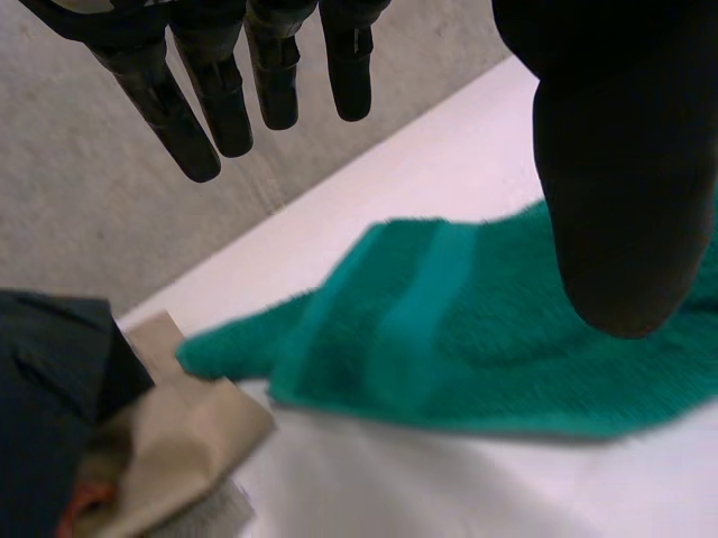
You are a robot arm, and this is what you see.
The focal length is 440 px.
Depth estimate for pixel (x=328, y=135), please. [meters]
Maybe 0.68 meters.
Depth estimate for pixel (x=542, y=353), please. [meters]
Maybe 0.21 meters.
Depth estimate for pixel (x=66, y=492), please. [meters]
Maybe 0.20 meters.
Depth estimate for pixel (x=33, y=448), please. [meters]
Maybe 0.19 meters.
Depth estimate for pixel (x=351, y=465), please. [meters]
Maybe 0.22 meters.
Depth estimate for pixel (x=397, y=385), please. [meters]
Maybe 0.24 meters.
